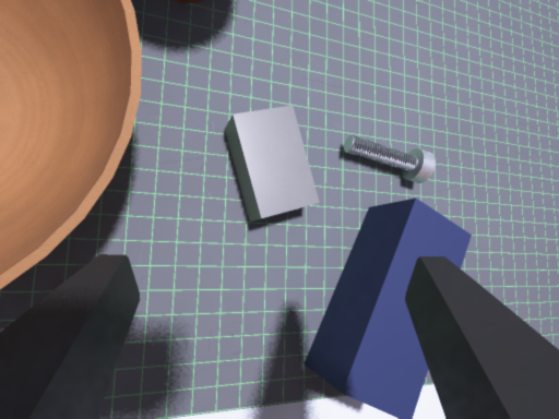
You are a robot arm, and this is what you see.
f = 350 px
farthest of the bolt at pixel (409, 163) and the surface at (139, 360):
bolt at pixel (409, 163)
depth of the block at pixel (271, 162) (millimeters):
163
the surface at (495, 292) distance from viewpoint (millimeters):
228
nearer the camera, the surface at (272, 333) or the surface at (545, 100):
surface at (272, 333)
the surface at (270, 11) camera range (millimeters):
194
